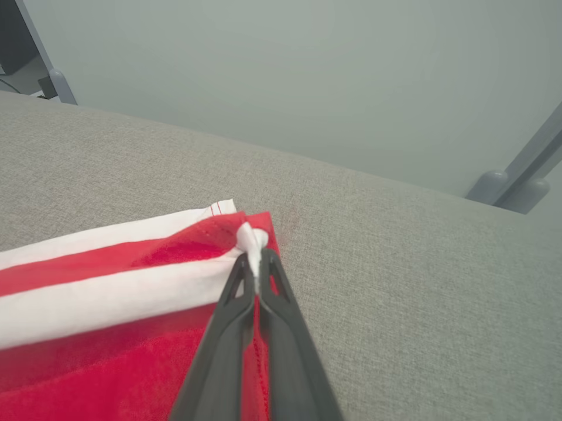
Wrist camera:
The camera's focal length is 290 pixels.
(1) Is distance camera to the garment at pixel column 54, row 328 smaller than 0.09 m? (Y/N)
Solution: N.
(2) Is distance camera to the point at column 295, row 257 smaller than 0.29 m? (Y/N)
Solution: Y.
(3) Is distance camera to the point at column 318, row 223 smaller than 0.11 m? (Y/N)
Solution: N.
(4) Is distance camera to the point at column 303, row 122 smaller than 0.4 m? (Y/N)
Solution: N.
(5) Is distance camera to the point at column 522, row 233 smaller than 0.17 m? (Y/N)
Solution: N.
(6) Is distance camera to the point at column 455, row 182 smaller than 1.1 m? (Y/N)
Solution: Y.
